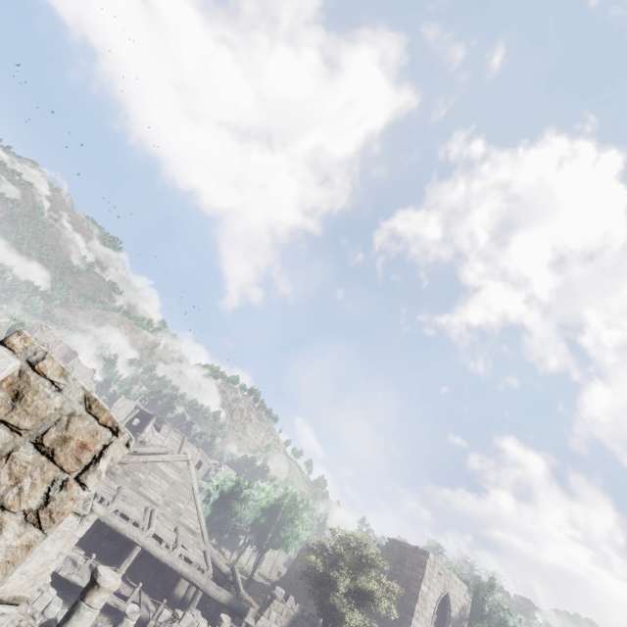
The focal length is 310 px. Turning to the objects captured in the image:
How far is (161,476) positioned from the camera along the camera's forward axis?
1889cm

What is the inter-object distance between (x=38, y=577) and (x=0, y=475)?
98 centimetres

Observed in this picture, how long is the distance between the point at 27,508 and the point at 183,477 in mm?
20196

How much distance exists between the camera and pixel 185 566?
16.3 metres

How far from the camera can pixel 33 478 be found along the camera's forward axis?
7.58ft

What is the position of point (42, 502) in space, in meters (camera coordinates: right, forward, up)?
(-1.99, 2.31, -1.39)

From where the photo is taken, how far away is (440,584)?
23906mm

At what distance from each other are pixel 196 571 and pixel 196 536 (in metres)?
2.45

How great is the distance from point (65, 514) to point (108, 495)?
704 inches

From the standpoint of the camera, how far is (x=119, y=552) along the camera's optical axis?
1661 cm

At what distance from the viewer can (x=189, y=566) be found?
54.1 feet

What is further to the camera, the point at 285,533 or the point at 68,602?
the point at 285,533

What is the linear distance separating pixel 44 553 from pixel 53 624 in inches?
614

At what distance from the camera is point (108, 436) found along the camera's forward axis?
2.62 m

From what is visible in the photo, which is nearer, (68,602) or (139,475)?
(68,602)

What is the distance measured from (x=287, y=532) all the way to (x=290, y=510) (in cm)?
244

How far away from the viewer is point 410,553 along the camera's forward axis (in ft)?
82.4

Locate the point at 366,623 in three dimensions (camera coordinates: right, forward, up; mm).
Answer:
(2898, 17016, -16830)

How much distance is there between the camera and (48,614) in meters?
11.8

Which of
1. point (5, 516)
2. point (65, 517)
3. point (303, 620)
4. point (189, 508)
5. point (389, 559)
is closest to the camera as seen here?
point (5, 516)

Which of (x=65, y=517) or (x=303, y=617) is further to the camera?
(x=303, y=617)

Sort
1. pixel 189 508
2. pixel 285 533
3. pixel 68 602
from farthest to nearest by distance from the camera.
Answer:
pixel 285 533, pixel 189 508, pixel 68 602

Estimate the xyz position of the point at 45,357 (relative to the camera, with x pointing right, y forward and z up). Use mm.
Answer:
(-2153, 2520, -350)
